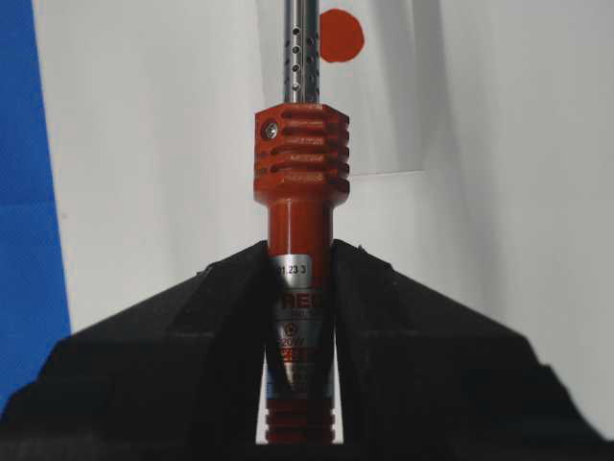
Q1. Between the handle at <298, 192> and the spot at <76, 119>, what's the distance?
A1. Going straight from the handle at <298, 192> to the spot at <76, 119> covers 13.0 centimetres.

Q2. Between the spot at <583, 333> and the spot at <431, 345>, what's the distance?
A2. Going straight from the spot at <583, 333> to the spot at <431, 345> covers 18.4 centimetres.

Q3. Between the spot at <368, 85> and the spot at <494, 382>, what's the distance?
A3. Going straight from the spot at <368, 85> to the spot at <494, 382> covers 16.3 centimetres.

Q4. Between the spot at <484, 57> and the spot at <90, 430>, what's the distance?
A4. Going straight from the spot at <484, 57> to the spot at <90, 430> covers 21.3 centimetres.

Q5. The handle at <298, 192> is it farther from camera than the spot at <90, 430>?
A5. Yep.

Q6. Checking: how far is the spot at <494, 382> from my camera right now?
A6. From where the picture was taken, the spot at <494, 382> is about 7.5 centimetres away.

